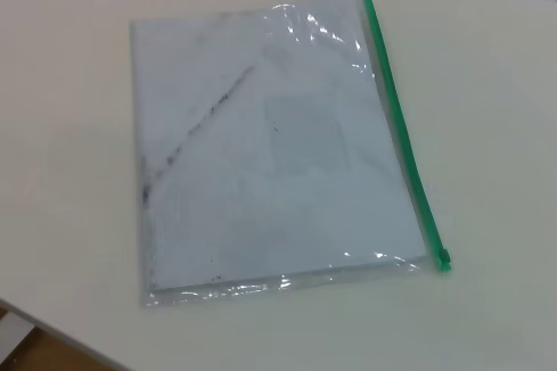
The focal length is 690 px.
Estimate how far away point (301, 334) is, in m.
0.510
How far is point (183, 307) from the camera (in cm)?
51.3
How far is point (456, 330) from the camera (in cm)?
52.3
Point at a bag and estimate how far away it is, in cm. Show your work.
Pixel: (263, 163)
Edge pixels: (138, 162), (390, 128)
Size in pixels = sqrt((390 - 138)^2 + (162 - 128)^2) = 254 px
True size ≈ 21.9 cm
Distance = focal length * true size / size in pixels = 690 * 21.9 / 254 = 59.5 cm
